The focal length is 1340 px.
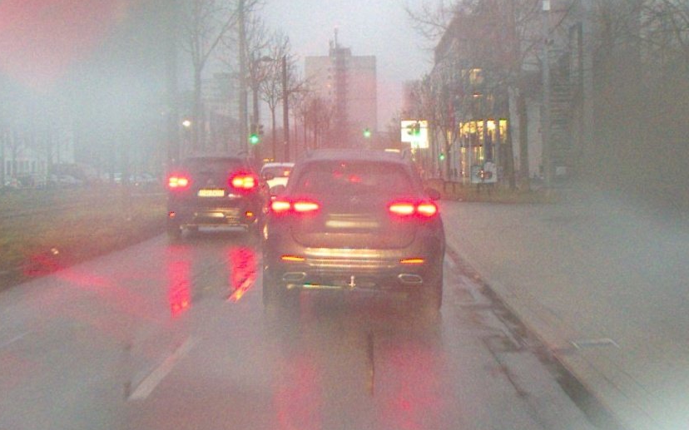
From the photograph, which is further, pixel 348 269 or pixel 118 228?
pixel 118 228

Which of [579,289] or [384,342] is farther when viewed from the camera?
[579,289]

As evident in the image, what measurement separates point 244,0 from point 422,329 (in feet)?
110

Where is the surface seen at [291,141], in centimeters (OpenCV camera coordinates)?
(-50, -67, 1290)

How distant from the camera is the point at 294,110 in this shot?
508 inches

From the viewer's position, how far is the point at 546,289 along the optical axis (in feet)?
52.1

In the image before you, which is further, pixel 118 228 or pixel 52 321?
pixel 118 228

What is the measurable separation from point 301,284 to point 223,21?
33.7 metres

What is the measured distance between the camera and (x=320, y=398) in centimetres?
1283

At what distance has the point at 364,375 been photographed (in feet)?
42.0

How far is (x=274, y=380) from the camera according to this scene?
12.8 m

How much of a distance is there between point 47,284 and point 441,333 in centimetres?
605

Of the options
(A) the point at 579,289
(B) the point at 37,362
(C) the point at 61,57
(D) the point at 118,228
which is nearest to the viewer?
(B) the point at 37,362

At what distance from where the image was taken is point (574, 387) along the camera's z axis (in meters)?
8.95

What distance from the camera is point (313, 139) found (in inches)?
508

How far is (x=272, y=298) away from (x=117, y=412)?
4788 mm

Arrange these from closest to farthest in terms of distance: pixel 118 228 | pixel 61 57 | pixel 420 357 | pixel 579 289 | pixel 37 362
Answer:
pixel 37 362 → pixel 420 357 → pixel 579 289 → pixel 118 228 → pixel 61 57

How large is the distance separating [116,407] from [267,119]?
489 centimetres

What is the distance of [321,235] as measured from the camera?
12902 mm

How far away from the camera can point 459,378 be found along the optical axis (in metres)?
12.8

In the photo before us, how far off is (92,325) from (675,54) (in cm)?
4018

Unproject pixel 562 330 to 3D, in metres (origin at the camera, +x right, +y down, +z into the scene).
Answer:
(1.93, 0.97, 11.87)

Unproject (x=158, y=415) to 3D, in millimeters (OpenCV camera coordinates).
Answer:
(-1109, 1139, 8129)
